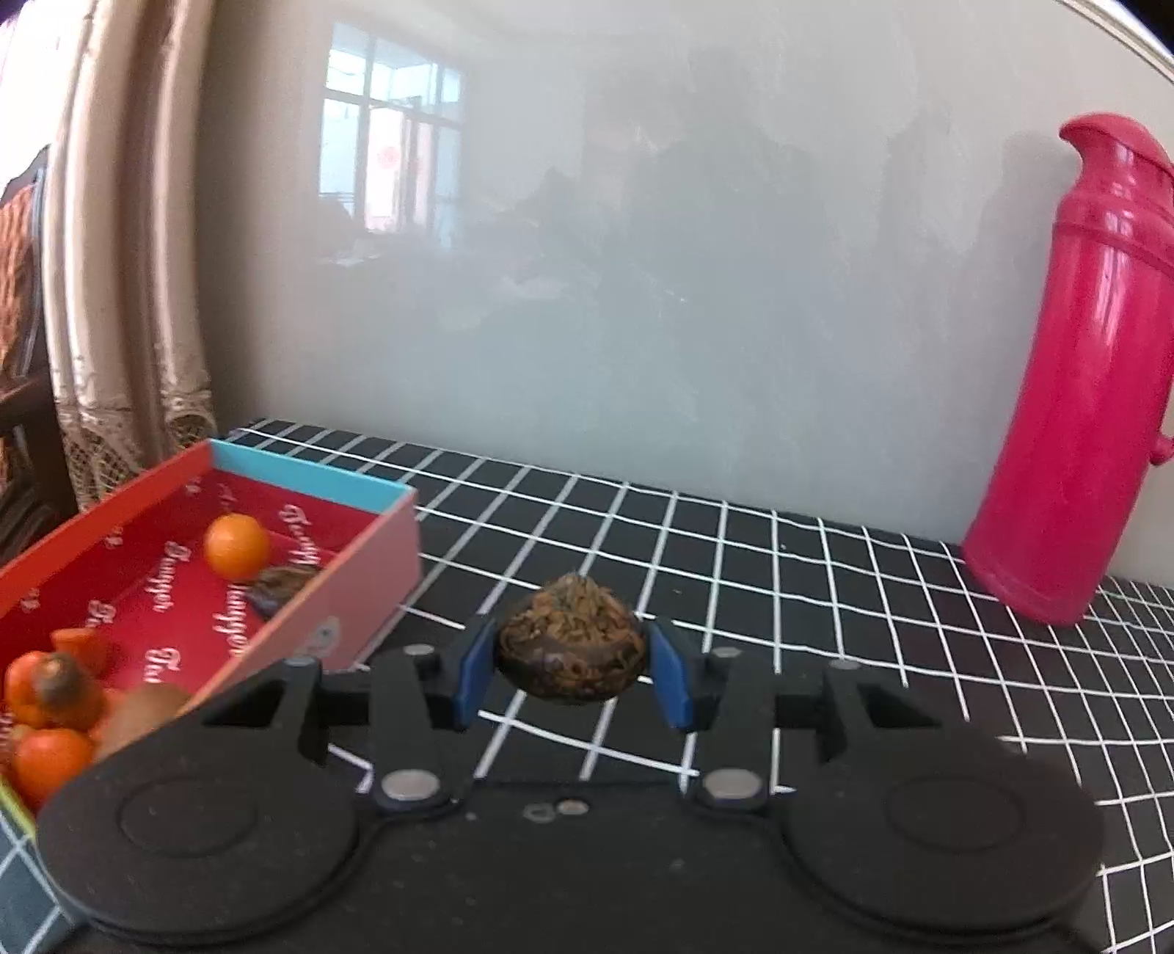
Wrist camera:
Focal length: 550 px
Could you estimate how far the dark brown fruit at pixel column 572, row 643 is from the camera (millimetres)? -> Somewhere near 111 mm.
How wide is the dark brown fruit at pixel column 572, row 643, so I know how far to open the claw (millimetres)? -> Around 28 mm across.
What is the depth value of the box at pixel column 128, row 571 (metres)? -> Maybe 0.248 m.
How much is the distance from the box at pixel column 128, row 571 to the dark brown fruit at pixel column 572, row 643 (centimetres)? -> Around 30.4 cm, point to point.
